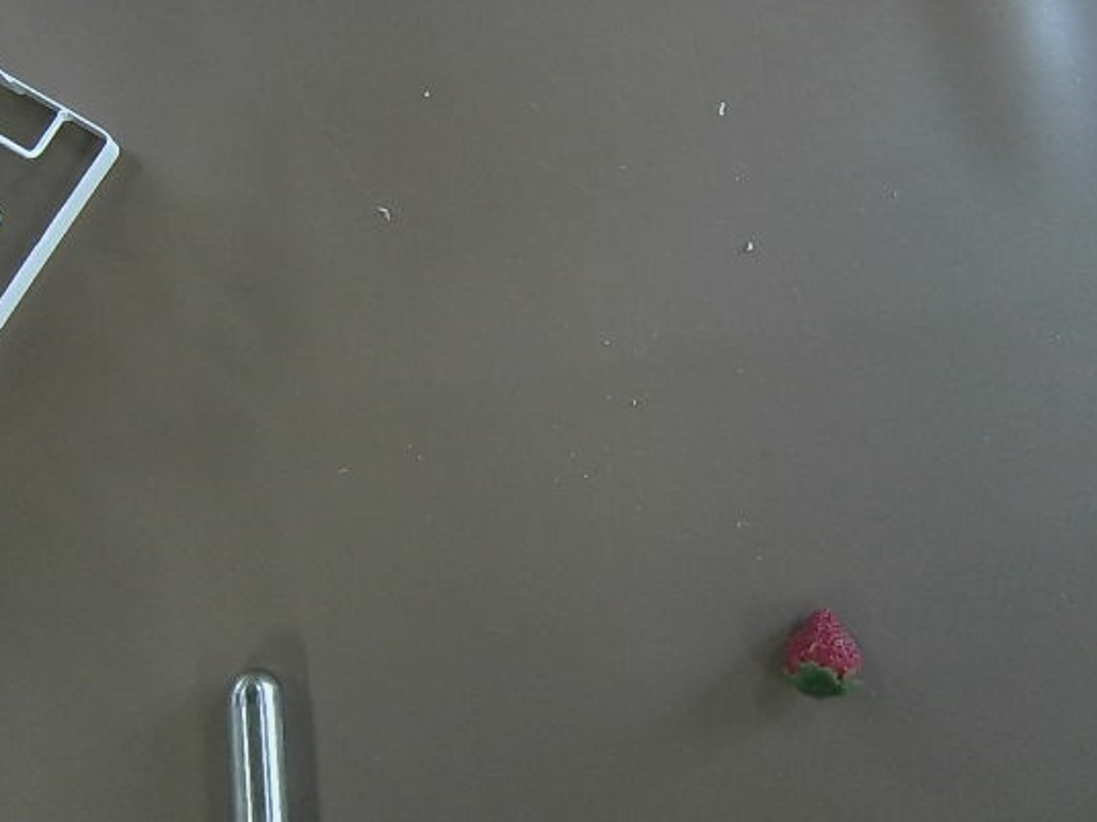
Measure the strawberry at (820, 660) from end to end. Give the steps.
Real size ≈ 3.3 cm
Edges: (795, 686), (847, 634)
Size in the image = √((847 - 795)² + (686 - 634)²) = 74 px
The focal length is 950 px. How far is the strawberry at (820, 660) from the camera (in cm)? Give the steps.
Depth = focal length × real size / size in the image = 950 × 3.3 / 74 = 42.4 cm
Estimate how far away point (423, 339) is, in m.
0.45
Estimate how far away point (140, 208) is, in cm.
44.7
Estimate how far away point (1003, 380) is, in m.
0.46
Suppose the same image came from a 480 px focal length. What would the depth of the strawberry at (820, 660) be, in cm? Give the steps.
Depth = focal length × real size / size in the image = 480 × 3.3 / 74 = 21.4 cm
